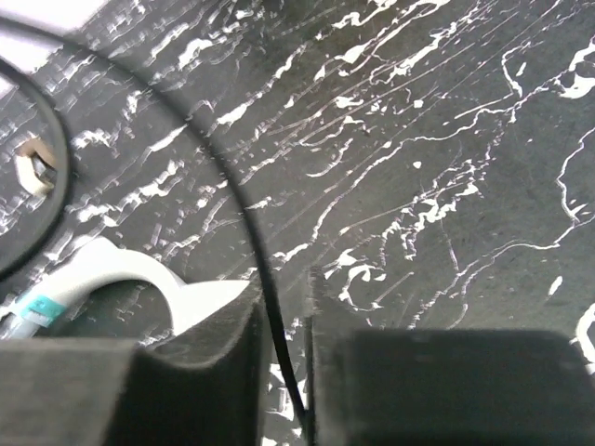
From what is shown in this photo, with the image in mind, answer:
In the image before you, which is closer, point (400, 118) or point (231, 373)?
point (231, 373)

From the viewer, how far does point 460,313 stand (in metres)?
0.200

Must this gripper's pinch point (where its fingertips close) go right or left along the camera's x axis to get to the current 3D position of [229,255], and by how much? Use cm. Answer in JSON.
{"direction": "left", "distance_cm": 4.4}

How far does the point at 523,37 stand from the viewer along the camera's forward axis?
25.7 centimetres

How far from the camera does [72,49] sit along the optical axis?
1.807 ft

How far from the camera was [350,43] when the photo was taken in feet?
1.060

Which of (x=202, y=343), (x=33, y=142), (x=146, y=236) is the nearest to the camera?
(x=202, y=343)

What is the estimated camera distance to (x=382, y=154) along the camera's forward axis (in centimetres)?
26.2

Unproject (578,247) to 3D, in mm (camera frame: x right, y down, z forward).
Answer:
(137, 12, 190)

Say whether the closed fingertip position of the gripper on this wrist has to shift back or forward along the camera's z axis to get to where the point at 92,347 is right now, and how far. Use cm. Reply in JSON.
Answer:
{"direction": "back", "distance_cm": 11.4}

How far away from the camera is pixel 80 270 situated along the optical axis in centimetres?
30.1

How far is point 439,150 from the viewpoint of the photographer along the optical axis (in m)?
0.247

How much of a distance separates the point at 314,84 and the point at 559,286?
0.732ft

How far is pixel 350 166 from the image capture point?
27.0cm

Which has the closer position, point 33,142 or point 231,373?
point 231,373

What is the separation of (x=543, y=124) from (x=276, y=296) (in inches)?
7.88

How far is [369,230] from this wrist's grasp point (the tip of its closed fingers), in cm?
10.5

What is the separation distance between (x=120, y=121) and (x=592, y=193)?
406 millimetres

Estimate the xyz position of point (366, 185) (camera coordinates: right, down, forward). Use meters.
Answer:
(0.044, -0.024, 0.257)

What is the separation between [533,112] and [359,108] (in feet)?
0.366

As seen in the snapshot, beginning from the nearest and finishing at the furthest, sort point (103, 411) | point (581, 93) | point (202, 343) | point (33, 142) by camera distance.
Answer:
point (103, 411)
point (202, 343)
point (581, 93)
point (33, 142)

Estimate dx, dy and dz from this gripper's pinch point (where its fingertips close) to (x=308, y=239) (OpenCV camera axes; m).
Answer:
(0.010, -0.009, 0.109)

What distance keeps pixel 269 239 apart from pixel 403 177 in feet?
0.314

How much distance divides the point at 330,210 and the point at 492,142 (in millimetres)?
105

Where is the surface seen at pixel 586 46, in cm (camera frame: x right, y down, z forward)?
(17.4, -10.6, 23.5)

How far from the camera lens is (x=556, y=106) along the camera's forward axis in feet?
0.743

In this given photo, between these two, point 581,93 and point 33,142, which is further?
point 33,142
